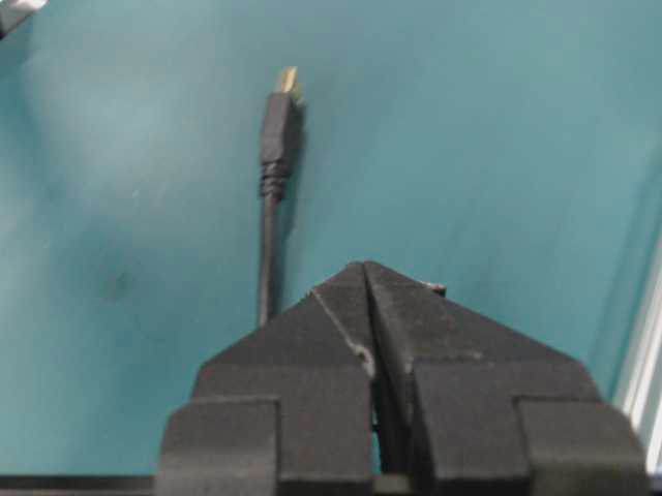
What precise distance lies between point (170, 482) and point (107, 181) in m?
0.150

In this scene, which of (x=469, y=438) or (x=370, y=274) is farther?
(x=370, y=274)

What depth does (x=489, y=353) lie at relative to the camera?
0.308 ft

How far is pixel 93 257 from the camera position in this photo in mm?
199

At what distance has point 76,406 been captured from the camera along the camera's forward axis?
0.182 meters

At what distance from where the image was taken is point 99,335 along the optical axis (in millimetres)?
190

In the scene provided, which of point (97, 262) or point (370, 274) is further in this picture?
point (97, 262)

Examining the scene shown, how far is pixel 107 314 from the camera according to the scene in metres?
0.193

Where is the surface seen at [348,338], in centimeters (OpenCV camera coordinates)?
(0.3, 1.2, 10.2)

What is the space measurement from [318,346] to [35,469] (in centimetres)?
11.4

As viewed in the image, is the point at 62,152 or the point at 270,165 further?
the point at 62,152

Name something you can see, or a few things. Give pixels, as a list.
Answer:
- plug (284,81)
- cable (269,237)

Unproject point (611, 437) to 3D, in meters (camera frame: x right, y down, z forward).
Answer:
(0.033, 0.021, 0.078)

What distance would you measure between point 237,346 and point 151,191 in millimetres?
127

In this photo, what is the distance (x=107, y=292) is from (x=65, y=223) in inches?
1.02

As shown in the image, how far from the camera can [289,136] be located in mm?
193

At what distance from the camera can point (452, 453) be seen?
80 mm

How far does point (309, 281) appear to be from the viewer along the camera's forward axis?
195 mm
